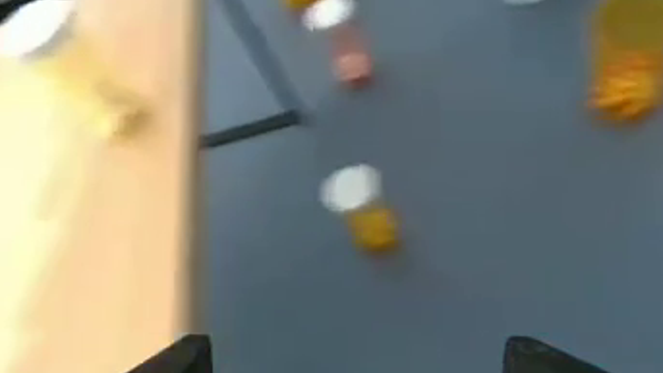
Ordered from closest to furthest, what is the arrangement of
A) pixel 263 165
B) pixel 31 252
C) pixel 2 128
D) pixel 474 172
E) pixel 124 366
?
pixel 124 366 → pixel 31 252 → pixel 2 128 → pixel 474 172 → pixel 263 165

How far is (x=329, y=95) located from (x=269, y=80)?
0.175 feet

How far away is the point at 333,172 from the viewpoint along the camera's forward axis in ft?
1.360

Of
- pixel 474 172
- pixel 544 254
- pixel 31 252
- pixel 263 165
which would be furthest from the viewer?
pixel 263 165

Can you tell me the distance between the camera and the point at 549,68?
401 mm

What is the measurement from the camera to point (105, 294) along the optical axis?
0.788ft

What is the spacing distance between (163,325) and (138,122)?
0.329 feet

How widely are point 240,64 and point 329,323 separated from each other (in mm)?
226

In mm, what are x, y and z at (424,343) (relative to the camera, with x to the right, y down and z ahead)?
(50, 86, 339)

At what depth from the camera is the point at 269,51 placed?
489mm

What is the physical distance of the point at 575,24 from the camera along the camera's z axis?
0.412m

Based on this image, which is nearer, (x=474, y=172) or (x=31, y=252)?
(x=31, y=252)

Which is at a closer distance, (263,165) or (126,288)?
(126,288)

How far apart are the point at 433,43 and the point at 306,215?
148mm

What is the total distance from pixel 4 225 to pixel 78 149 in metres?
0.048

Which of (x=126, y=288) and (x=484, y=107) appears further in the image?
(x=484, y=107)

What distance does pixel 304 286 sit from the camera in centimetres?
38.0

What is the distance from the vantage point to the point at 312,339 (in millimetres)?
361

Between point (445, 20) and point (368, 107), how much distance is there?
8.2cm

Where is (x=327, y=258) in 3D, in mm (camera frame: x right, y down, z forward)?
(-3, 44, 384)

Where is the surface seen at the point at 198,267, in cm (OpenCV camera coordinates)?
(-5.3, 3.2, 24.2)

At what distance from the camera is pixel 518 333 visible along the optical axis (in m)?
0.326

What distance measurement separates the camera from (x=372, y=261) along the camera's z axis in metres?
0.374
